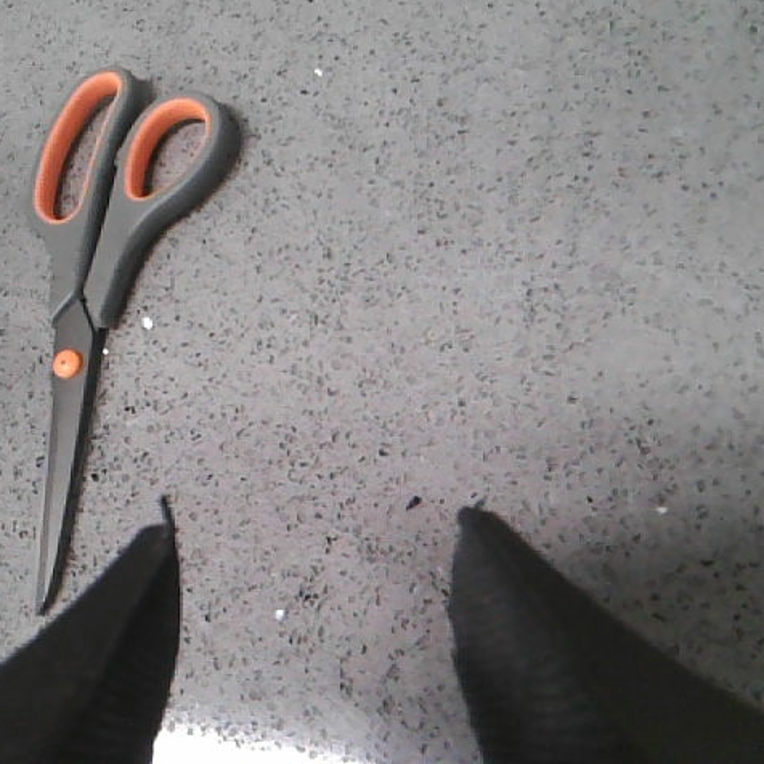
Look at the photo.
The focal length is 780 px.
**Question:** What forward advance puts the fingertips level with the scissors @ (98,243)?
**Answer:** 7.1 inches.

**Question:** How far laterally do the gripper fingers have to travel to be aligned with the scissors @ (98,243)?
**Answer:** 3.0 inches left.

